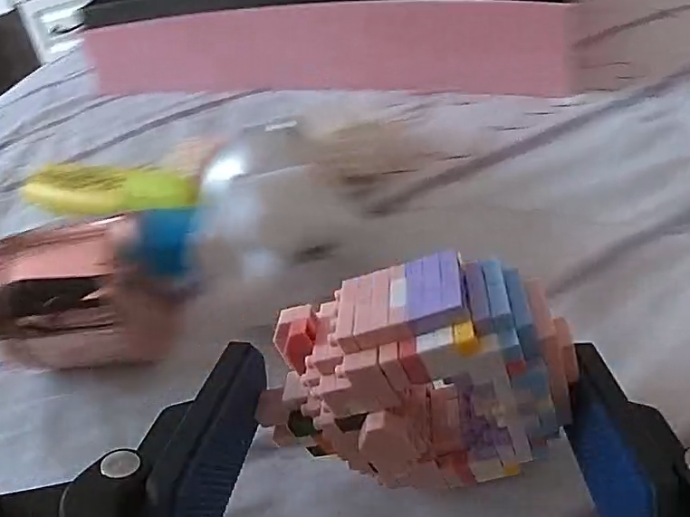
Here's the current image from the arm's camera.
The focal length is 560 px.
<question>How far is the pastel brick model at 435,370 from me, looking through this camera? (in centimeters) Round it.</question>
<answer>The depth is 9 cm.</answer>
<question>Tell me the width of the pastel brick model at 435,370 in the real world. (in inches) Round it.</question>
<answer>2 in, roughly.</answer>
